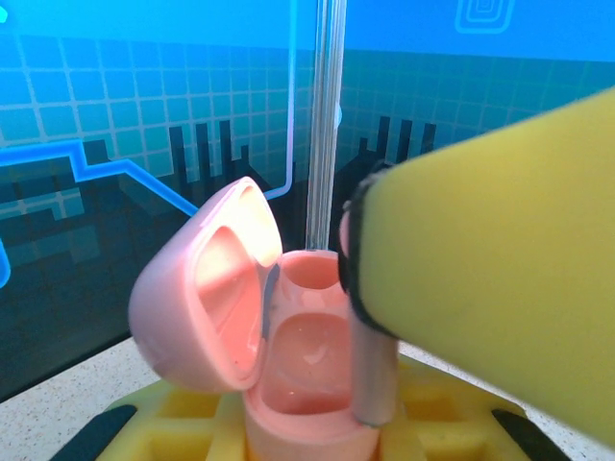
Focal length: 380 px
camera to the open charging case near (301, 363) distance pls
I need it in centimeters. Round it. 6
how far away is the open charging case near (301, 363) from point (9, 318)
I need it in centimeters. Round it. 51
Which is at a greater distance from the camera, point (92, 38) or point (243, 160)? point (243, 160)
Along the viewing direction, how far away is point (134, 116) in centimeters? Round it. 48
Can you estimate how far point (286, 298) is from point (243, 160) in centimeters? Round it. 58
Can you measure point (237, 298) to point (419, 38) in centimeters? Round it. 64
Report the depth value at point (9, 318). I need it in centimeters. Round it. 43
